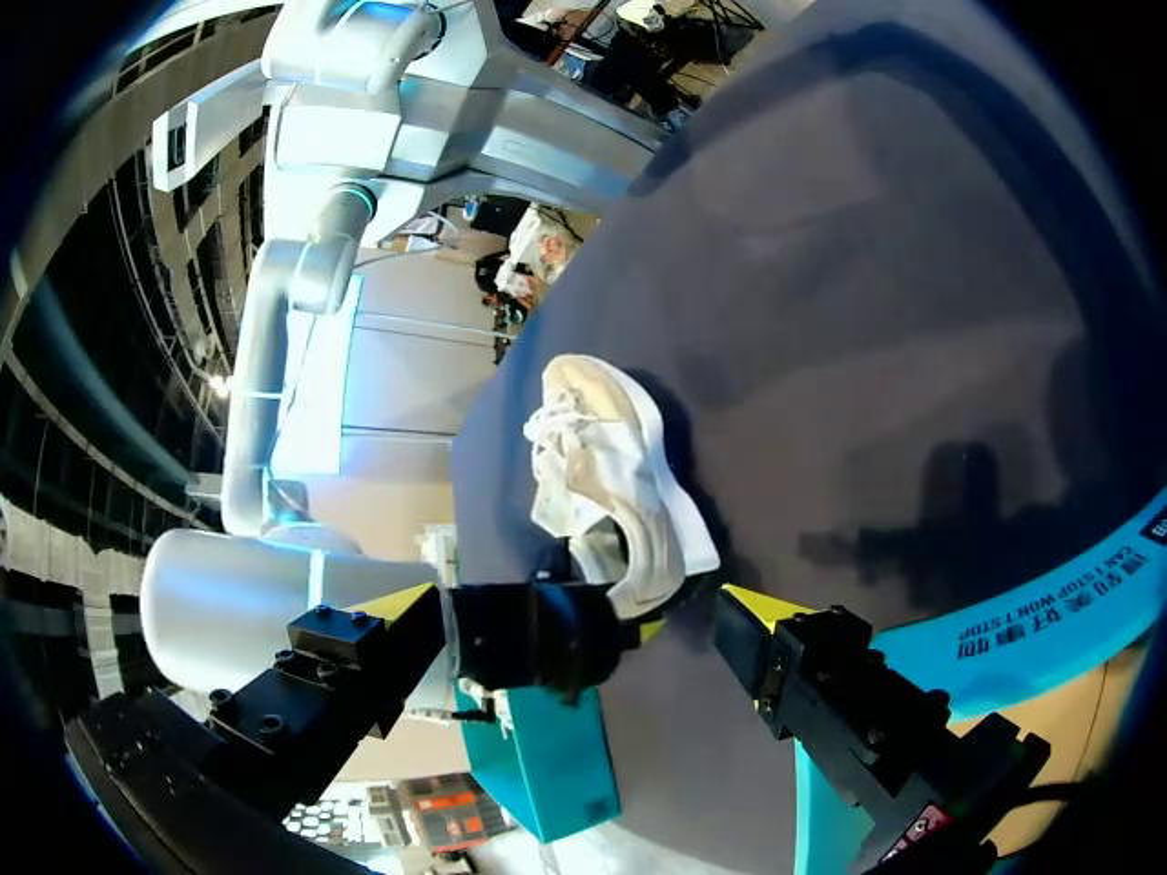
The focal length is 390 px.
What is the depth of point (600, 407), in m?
0.363
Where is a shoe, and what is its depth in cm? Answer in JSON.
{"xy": [611, 482], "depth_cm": 31.7}
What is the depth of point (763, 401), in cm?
32.0
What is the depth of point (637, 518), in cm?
30.5
